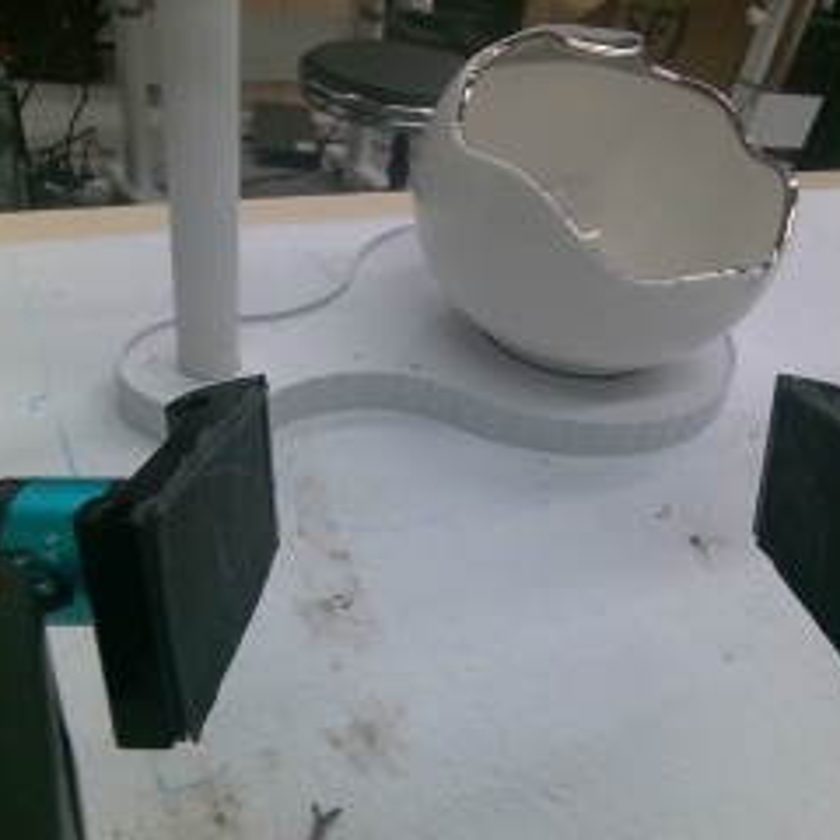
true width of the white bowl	123 mm
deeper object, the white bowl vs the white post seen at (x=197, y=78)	the white bowl
